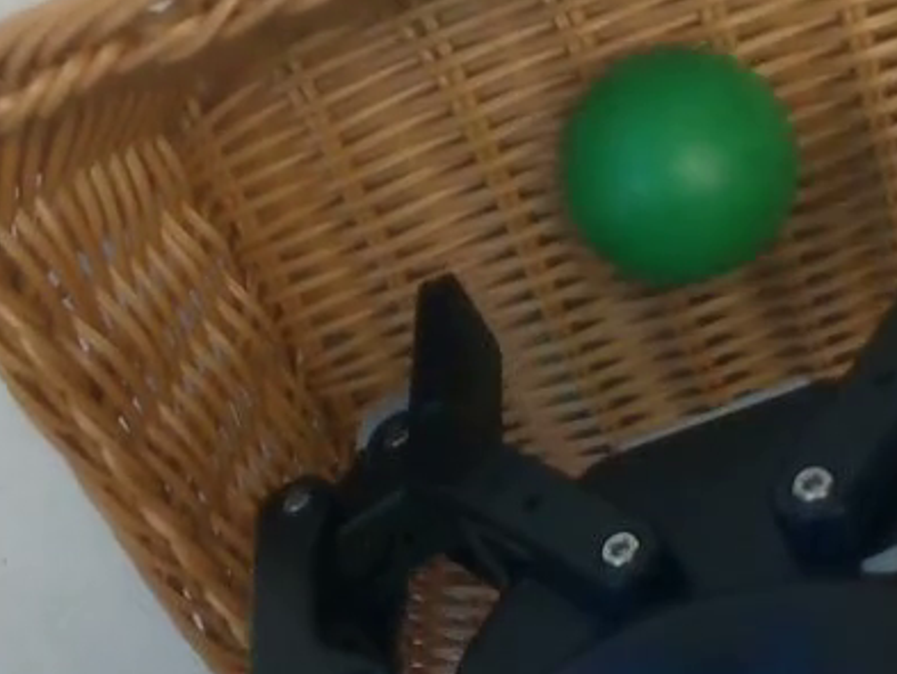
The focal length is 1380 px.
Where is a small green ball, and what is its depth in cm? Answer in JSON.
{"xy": [679, 163], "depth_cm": 25.1}
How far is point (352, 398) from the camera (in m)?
0.315
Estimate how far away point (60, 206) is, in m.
0.260
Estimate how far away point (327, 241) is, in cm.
29.5
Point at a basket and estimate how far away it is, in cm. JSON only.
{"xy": [190, 177], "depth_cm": 28.9}
